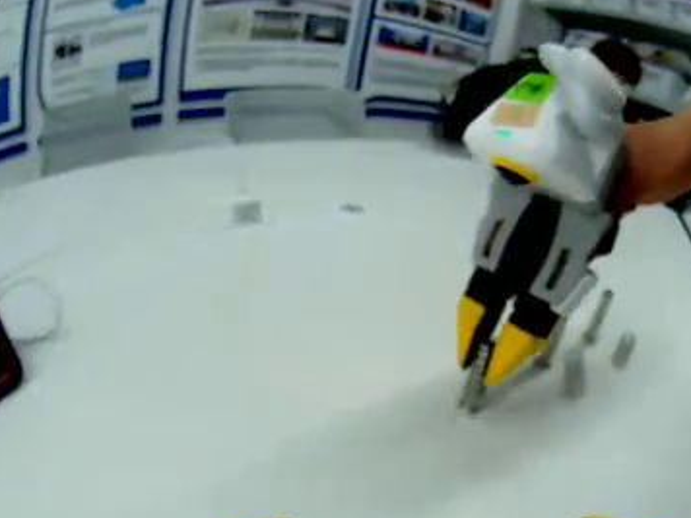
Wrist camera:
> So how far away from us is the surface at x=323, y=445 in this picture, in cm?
23.7
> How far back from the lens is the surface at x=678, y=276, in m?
0.565
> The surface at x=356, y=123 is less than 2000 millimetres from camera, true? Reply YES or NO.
YES
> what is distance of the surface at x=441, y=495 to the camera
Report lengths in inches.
8.0
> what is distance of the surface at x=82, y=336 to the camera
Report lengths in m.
0.315
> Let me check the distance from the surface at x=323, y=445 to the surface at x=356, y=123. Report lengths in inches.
44.6
